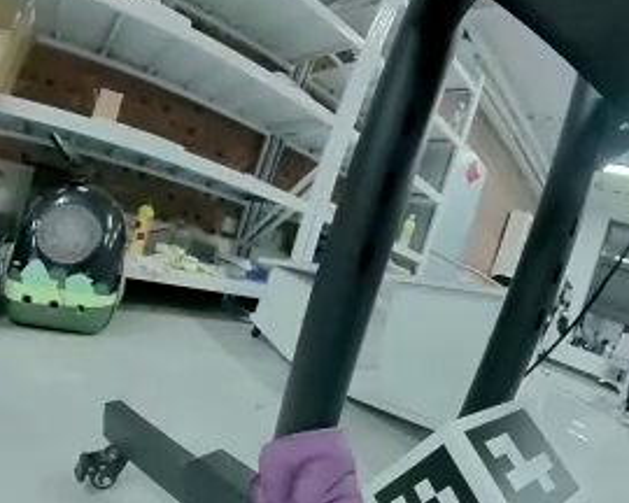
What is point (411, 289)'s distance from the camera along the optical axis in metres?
0.88

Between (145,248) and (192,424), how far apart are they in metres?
1.15

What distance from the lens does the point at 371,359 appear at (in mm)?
973

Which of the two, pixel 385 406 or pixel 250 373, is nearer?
pixel 385 406

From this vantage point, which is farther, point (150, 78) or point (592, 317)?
point (592, 317)

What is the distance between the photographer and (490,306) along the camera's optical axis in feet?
2.33

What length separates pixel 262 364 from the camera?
109.8 centimetres

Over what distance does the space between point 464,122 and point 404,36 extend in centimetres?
240.8

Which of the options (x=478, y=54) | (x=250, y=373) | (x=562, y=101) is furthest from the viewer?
(x=562, y=101)

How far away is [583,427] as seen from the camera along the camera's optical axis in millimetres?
1280

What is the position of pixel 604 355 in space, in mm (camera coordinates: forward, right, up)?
(3982, 4280, -1317)

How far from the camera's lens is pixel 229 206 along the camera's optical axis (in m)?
2.12

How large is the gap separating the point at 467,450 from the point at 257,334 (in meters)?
1.36

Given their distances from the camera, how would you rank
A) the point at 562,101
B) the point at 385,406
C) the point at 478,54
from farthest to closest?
the point at 562,101 → the point at 478,54 → the point at 385,406

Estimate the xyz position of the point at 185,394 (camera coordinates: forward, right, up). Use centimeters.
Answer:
(73.9, -30.1, -30.7)

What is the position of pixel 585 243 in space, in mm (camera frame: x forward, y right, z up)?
(4643, 4190, 355)

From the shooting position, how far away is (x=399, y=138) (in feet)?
0.82

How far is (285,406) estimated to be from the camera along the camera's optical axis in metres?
0.26

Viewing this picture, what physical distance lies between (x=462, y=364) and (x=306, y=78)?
79.66 inches

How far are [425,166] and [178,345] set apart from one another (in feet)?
7.02

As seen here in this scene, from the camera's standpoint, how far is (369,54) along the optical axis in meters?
1.72

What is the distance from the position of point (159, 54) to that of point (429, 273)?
2.06 m

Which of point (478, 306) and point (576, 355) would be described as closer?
point (478, 306)
